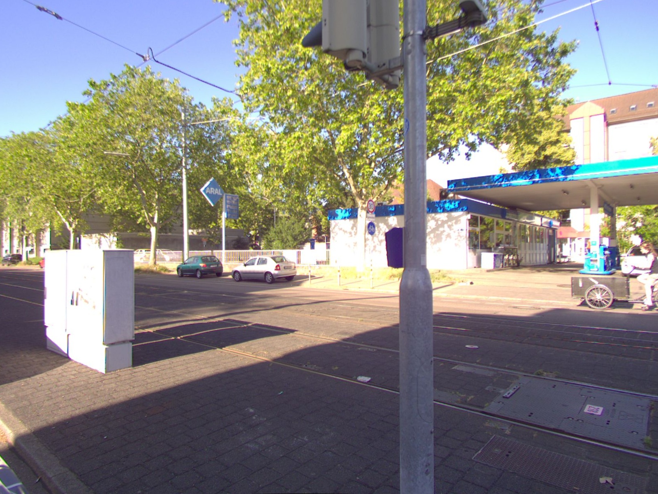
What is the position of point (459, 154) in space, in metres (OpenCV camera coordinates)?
(6.63, -4.59, 21.32)

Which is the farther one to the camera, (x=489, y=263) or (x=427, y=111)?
(x=489, y=263)

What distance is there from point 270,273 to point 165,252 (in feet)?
85.9

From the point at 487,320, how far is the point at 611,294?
4.97 m

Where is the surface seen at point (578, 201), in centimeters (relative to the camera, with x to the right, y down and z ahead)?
(1691, -303, 2893)

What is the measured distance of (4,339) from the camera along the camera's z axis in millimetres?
6338

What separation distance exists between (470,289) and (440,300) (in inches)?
147

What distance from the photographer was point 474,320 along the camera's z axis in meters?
8.24

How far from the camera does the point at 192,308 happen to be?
982 centimetres

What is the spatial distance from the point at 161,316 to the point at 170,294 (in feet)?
16.7

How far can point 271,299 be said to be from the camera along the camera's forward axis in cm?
1209

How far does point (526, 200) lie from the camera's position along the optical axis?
1110 inches

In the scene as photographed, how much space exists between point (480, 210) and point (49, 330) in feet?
74.5

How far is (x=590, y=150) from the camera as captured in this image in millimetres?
51125

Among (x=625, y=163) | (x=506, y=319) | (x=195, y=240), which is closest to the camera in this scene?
(x=506, y=319)

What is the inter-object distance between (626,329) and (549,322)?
1.19m

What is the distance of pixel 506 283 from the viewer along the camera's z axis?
1792 cm

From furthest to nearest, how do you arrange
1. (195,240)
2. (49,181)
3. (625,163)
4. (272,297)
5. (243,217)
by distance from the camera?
(243,217), (195,240), (49,181), (625,163), (272,297)

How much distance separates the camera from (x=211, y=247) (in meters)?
50.7

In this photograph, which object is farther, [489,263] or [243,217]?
[243,217]

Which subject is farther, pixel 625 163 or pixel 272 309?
pixel 625 163

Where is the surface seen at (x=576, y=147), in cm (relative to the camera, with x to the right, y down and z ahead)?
(3021, -1181, 5208)

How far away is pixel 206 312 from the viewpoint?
927 centimetres
